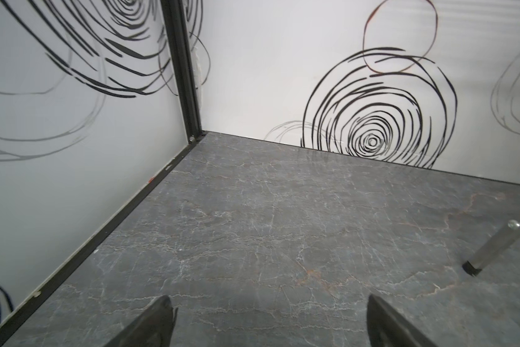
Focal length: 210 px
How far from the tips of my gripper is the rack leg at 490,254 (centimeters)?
29.7 cm
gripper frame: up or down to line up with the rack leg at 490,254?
down
